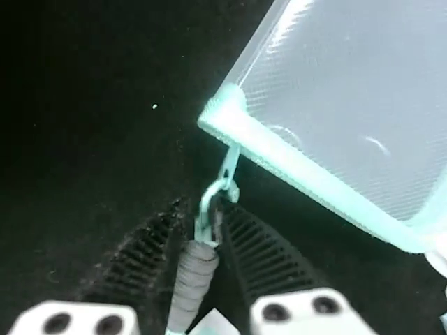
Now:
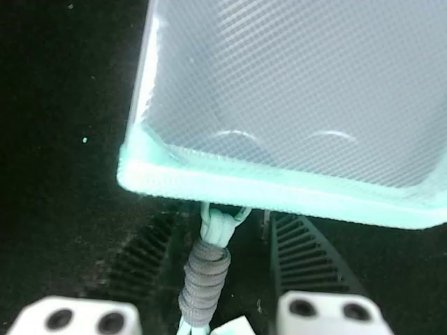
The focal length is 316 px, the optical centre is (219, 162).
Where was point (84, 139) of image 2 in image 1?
[154, 106]
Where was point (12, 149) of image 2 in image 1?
[79, 94]
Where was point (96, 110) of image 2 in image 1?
[174, 85]
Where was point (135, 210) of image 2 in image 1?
[173, 187]
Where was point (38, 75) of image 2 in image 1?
[136, 38]
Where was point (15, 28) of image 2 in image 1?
out of view
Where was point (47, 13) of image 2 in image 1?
out of view
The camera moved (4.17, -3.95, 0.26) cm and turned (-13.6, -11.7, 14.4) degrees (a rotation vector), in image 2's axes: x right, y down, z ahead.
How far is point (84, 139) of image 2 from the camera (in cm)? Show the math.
Same point in image 1: (154, 106)
Lens distortion: small
With the camera's turn undone = (154, 106) rotated by (13.6, 11.7, -14.4) degrees = (195, 38)
Disparity in x = 195 - 84 = 111 px
Pixels from centre = 195 - 219 = -24 px
Depth = (focal length * move right - pixels from centre * move ahead) / disparity = (316 * 4.17 - (-24) * 0.26) / 111 = (1317.72 - (-6.24)) / 111 = 1323.96 / 111 = 11.9 cm
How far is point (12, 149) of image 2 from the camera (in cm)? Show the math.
Same point in image 1: (79, 94)
Lens distortion: small
With the camera's turn undone = (79, 94) rotated by (13.6, 11.7, -14.4) degrees = (122, 49)
Disparity in x = 122 - 12 = 110 px
Pixels from centre = 122 - 219 = -97 px
Depth = (focal length * move right - pixels from centre * move ahead) / disparity = (316 * 4.17 - (-97) * 0.26) / 110 = (1317.72 - (-25.22)) / 110 = 1342.94 / 110 = 12.2 cm
